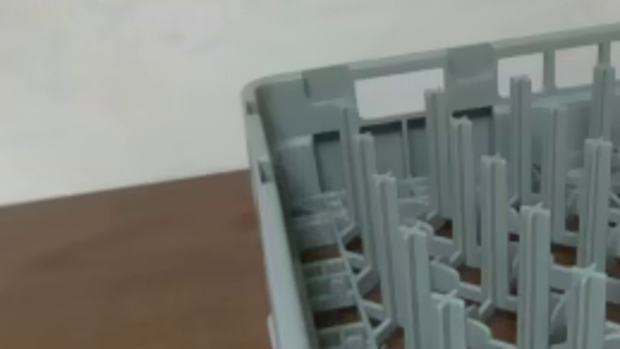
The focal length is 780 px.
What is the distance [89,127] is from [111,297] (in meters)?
0.171

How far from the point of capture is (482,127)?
1.624ft

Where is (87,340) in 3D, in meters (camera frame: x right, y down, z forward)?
(-0.123, 0.093, 0.436)

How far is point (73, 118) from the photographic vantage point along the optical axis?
59.6cm

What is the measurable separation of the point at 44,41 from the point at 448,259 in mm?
328

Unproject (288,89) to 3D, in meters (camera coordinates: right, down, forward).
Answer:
(-0.012, -0.052, 0.498)

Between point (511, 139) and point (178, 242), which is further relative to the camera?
point (178, 242)

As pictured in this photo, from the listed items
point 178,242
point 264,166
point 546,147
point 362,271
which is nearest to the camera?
point 264,166

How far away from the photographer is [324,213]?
499mm

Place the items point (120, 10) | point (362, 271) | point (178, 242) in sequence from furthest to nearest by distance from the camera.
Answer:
point (120, 10)
point (178, 242)
point (362, 271)

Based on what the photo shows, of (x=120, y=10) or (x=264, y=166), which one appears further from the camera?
(x=120, y=10)

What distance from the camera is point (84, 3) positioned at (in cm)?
56.5

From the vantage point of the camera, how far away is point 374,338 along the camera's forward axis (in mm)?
373

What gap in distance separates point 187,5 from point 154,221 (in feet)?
0.505

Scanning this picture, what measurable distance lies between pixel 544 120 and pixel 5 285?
359mm

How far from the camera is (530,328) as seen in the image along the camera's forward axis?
339mm

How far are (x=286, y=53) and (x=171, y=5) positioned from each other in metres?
0.087

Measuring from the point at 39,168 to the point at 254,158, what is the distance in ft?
0.951

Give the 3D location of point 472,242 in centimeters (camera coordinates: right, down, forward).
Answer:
(9.4, 3.9, 44.1)

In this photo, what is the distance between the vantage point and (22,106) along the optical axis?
590mm

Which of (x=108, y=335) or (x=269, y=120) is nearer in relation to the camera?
(x=108, y=335)

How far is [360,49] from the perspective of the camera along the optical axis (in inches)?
23.34

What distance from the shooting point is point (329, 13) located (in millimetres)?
581
